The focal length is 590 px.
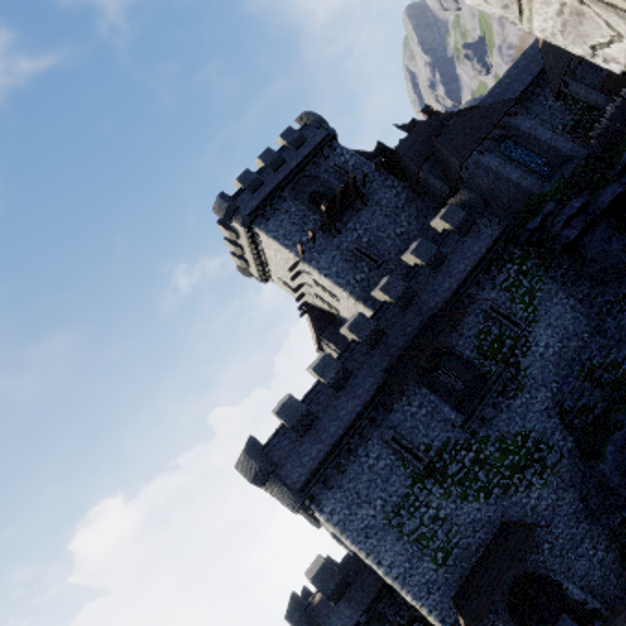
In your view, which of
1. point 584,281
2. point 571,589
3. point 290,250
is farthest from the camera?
point 290,250

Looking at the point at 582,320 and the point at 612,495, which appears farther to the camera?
the point at 582,320

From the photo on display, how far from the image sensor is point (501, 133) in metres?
38.2

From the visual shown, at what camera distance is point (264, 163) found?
44270mm

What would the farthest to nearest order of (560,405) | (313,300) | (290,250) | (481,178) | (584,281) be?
(313,300)
(290,250)
(481,178)
(584,281)
(560,405)

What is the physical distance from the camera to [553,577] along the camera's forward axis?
28983 mm

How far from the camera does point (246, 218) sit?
43.1m

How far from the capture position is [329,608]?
112ft

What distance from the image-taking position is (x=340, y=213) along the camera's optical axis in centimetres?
4293

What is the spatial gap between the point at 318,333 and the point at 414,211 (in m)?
11.9

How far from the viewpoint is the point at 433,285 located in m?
34.3

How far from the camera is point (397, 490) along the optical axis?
30.9 metres

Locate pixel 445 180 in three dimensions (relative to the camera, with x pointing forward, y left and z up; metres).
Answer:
(40.57, -9.28, 9.44)

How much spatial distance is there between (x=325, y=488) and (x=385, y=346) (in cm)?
806

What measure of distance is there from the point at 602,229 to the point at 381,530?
68.1ft

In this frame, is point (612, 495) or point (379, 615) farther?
point (379, 615)

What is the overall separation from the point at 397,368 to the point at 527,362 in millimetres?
7069

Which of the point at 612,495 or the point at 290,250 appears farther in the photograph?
the point at 290,250

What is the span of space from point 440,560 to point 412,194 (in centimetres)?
2483

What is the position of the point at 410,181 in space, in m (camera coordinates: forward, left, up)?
(43.26, -7.29, 9.93)

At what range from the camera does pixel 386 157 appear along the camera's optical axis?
46008 millimetres

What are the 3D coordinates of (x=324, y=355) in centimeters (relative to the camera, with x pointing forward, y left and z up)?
(3269, -60, -214)

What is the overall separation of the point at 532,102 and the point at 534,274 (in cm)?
2749
